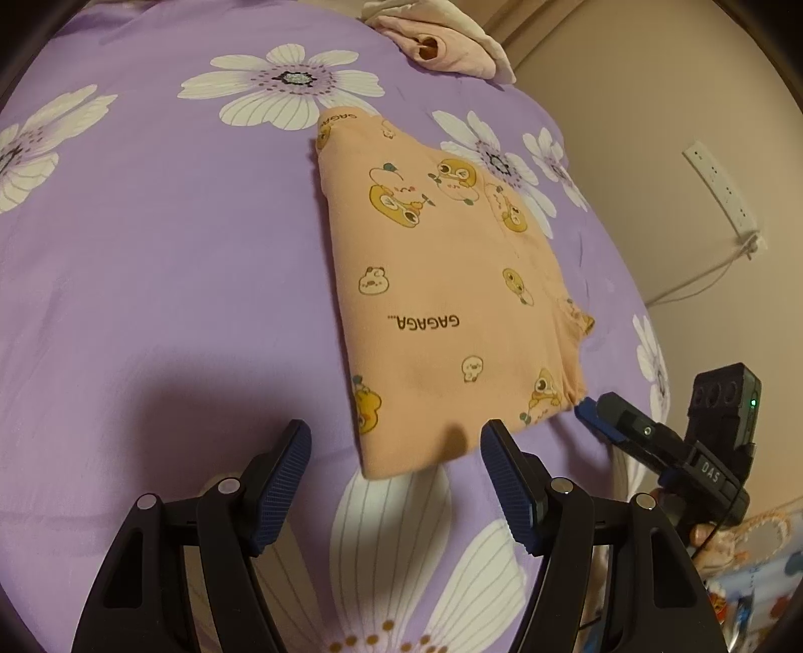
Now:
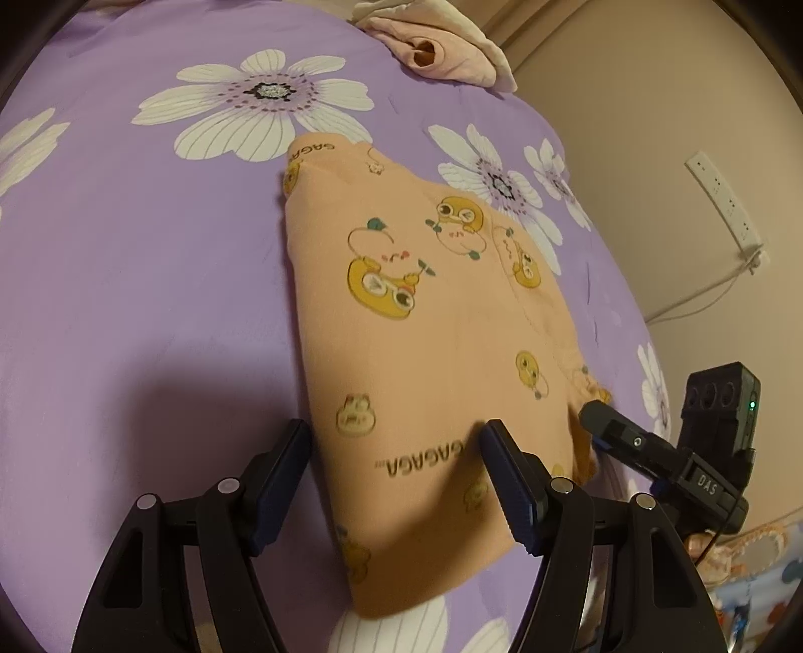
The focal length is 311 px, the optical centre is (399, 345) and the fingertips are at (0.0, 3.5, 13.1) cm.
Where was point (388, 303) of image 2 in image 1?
[399, 216]
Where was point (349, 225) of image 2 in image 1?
[369, 165]
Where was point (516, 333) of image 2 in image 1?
[503, 257]
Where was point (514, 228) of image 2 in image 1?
[505, 188]
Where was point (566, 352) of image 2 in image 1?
[551, 284]
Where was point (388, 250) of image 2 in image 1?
[399, 184]
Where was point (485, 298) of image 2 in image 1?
[477, 230]
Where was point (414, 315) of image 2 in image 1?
[418, 229]
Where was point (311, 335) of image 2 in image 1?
[341, 236]
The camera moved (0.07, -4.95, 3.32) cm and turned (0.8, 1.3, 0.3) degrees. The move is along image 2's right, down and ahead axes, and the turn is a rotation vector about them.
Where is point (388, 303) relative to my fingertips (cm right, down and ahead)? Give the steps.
In image 1: (399, 216)
Lens distortion: too large to triangulate
Depth ≈ 12.3 cm
Right of the camera = (x − centre x) × depth ÷ focal length = (388 − 399) × 12.3 ÷ 311 = -0.4 cm
Down from the camera = (y − centre y) × depth ÷ focal length = (303 − 345) × 12.3 ÷ 311 = -1.7 cm
Offset = (right, down, depth) − fingertips = (-0.4, -1.7, 12.3) − (0.0, 3.5, 13.1) = (-0.4, -5.2, -0.8) cm
Between the fingers? no
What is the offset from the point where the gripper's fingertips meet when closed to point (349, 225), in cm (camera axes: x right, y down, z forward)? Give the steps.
In image 1: (369, 165)
Lens distortion: too large to triangulate
Depth ≈ 12.7 cm
Right of the camera ≈ -2.2 cm
Down from the camera ≈ -5.2 cm
Offset = (right, down, depth) − fingertips = (-2.2, -5.2, 12.7) − (0.0, 3.5, 13.1) = (-2.2, -8.7, -0.4) cm
Between the fingers? no
